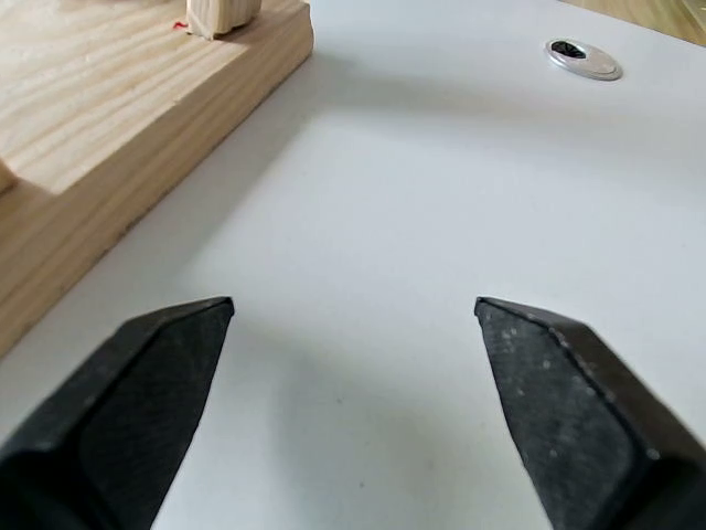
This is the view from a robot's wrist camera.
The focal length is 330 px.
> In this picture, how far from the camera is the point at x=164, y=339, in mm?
67 millimetres.
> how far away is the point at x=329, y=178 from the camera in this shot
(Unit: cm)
15.8 centimetres.
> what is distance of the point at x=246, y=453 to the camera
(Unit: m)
0.094 metres.
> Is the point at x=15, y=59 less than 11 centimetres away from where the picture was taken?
No.
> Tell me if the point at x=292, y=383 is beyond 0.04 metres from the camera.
Yes.
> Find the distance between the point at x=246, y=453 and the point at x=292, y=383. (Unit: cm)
2.3 centimetres.
